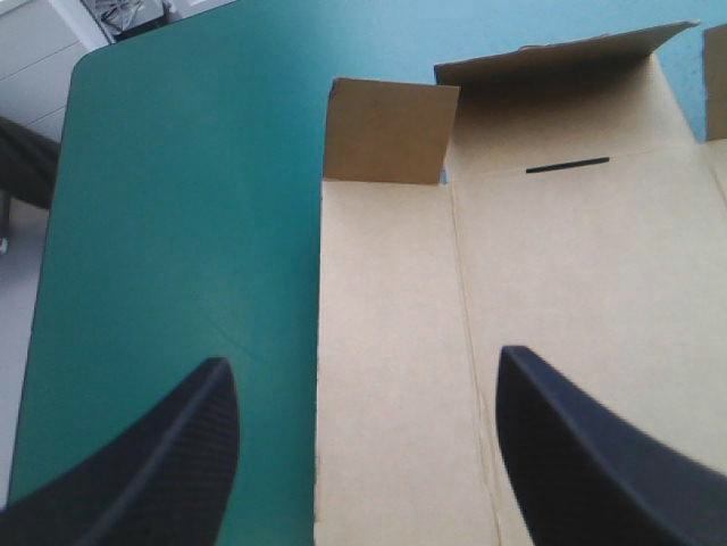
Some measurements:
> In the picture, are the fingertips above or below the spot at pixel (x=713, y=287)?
below
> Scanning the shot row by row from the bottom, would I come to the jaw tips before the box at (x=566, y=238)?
yes
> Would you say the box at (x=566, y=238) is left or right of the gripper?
right
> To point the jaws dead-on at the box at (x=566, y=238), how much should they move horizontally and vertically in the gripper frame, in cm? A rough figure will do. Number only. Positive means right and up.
[15, -7]
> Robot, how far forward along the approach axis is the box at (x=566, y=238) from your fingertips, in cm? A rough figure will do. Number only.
27
